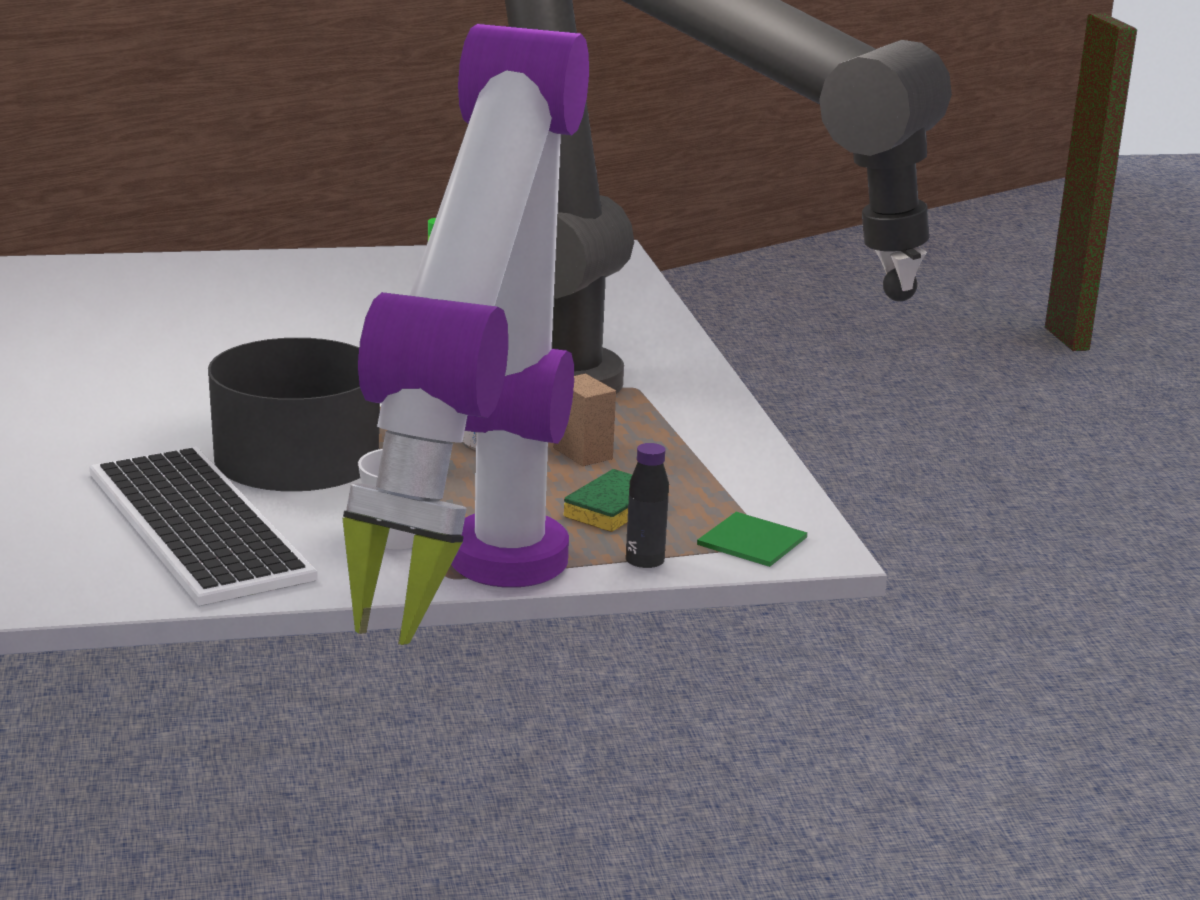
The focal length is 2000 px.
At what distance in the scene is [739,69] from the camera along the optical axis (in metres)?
5.84

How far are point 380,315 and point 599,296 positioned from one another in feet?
2.88

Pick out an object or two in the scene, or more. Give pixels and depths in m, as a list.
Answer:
- keyboard (202, 526): 2.160 m
- sponge (601, 501): 2.239 m

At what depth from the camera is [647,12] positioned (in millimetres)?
2343

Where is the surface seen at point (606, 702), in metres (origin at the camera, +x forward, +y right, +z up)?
(3.629, 0.012, -0.459)

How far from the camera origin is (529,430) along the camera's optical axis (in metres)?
2.03

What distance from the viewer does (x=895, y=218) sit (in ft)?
7.39

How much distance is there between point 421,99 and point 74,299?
7.902 ft

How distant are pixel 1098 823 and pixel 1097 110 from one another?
2.45 meters

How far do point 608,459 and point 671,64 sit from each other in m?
3.45

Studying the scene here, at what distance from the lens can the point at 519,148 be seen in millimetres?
1848

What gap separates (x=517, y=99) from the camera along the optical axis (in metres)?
1.88

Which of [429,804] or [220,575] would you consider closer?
[220,575]

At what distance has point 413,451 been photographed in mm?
1705

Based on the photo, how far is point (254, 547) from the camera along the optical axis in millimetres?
2119

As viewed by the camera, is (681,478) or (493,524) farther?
(681,478)

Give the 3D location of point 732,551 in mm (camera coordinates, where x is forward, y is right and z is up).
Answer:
(2181, 145, -111)

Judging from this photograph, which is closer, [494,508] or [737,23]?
[494,508]
